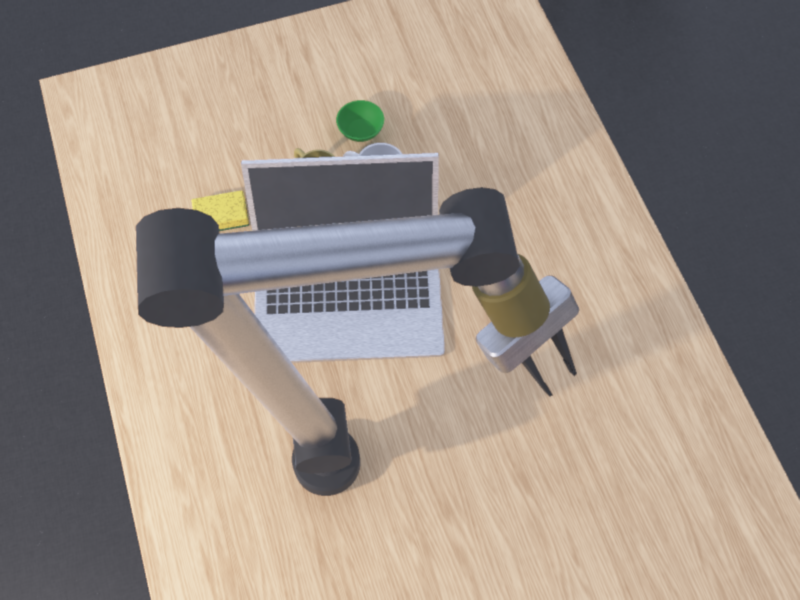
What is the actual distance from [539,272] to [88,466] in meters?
1.173

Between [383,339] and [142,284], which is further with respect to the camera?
[383,339]

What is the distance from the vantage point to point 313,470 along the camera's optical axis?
4.475 feet

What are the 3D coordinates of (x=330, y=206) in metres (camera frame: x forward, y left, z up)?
(1.569, 0.111, 0.149)

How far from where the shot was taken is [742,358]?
7.609 ft

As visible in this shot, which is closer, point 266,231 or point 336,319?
point 266,231

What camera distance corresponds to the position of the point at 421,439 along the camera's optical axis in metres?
1.499

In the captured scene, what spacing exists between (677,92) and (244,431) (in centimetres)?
170.7

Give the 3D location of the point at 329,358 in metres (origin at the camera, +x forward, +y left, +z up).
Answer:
(1.548, 0.111, -0.092)

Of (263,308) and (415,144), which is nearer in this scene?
(263,308)

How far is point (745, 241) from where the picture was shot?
8.072ft

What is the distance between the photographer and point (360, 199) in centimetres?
156.1

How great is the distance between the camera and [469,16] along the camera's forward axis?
1874 mm

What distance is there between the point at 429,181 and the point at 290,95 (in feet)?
1.307

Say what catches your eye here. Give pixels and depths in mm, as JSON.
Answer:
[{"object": "laptop", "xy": [356, 305], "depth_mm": 1587}]

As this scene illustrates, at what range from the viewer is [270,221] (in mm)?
1586

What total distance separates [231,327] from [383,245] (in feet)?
0.564

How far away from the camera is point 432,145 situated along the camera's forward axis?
5.713 ft
